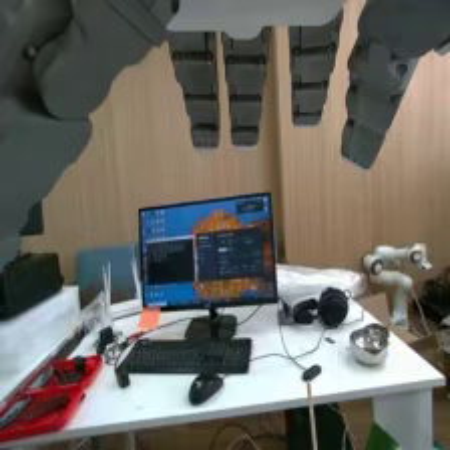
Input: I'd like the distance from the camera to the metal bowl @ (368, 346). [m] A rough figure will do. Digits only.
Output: 0.81
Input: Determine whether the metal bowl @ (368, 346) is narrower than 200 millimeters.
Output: yep
